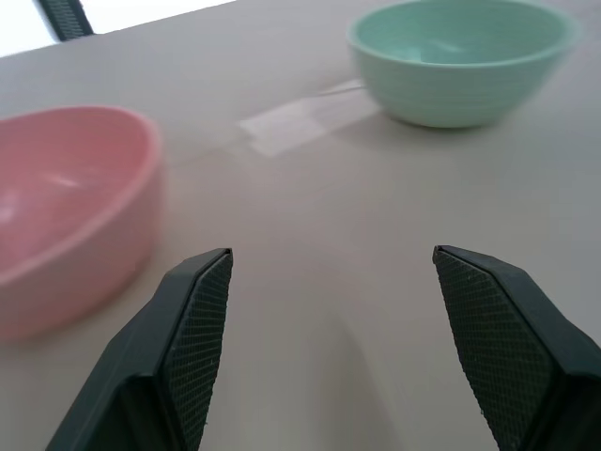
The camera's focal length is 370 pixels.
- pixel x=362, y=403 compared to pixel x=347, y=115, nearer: Pixel x=362, y=403.
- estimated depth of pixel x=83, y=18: 753mm.
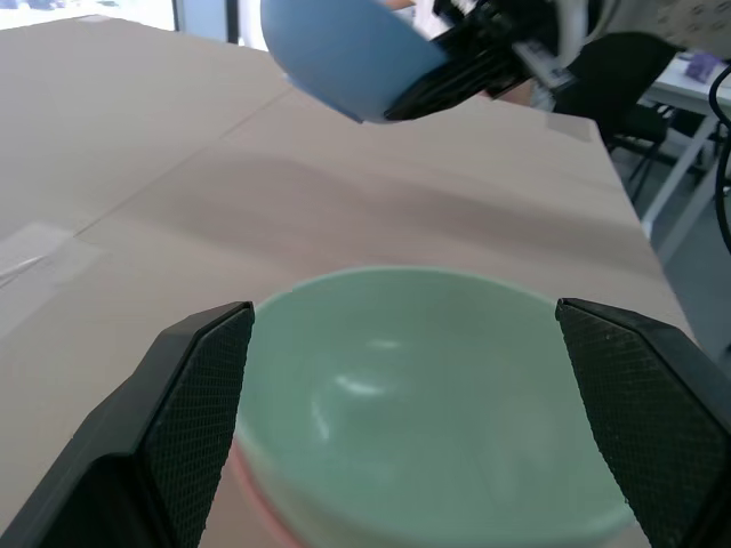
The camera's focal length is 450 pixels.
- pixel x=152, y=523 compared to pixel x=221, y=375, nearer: Pixel x=152, y=523.
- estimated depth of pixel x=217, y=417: 78mm.
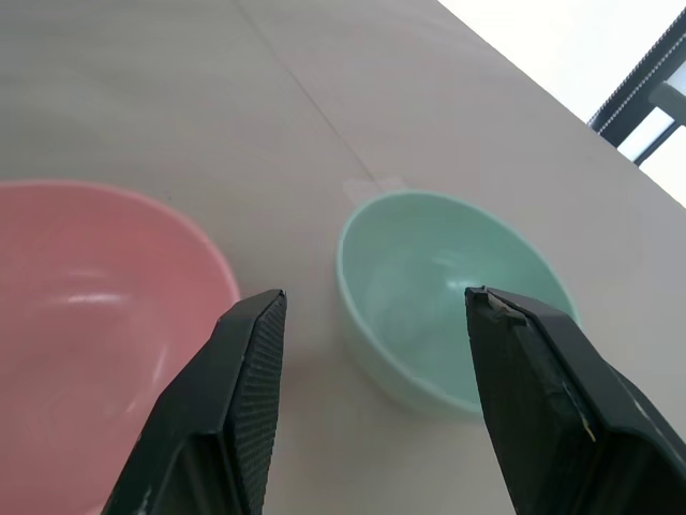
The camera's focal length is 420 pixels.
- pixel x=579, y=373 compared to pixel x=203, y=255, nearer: Pixel x=579, y=373.
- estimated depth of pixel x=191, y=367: 67mm.
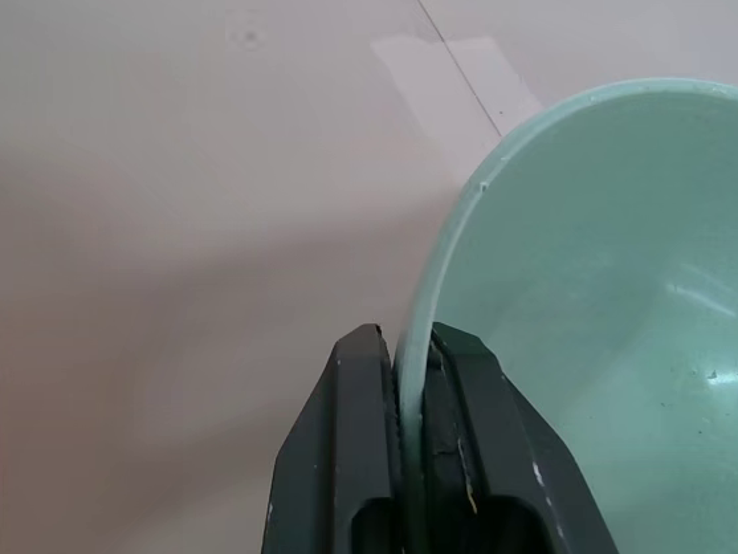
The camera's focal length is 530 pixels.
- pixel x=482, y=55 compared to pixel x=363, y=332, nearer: Pixel x=363, y=332.
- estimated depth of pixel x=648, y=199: 121mm.
